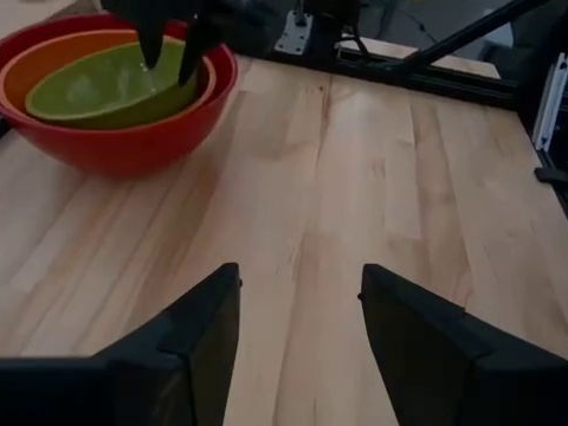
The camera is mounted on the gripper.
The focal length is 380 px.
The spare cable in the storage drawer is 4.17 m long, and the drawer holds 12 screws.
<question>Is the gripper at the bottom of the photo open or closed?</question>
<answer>The gripper is open, with a gap between its two fingers.</answer>
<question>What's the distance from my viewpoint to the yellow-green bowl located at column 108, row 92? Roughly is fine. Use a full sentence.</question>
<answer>Along the camera's viewing axis, the yellow-green bowl located at column 108, row 92 is 17 inches out.</answer>
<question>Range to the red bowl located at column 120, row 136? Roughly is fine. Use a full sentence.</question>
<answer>Measured from the camera, the red bowl located at column 120, row 136 is 13 inches away.</answer>
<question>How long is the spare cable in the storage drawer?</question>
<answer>The spare cable is 4.17 m long.</answer>
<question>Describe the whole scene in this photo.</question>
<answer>A black two-fingered gripper reaches in from the bottom over a light wooden tabletop. Red, orange and green bowls are nested together at the upper left, with a dark object hanging over them. Black framing runs along the far edge and the right side of the table.</answer>
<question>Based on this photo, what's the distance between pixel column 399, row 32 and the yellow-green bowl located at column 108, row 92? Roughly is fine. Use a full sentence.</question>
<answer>The actual distance between pixel column 399, row 32 and the yellow-green bowl located at column 108, row 92 is close to 127 inches.</answer>
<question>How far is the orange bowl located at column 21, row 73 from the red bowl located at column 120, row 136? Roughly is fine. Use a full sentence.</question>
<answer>The red bowl located at column 120, row 136 lies at a distance from the orange bowl located at column 21, row 73 of about 7 inches.</answer>
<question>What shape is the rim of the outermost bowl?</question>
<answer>Round</answer>
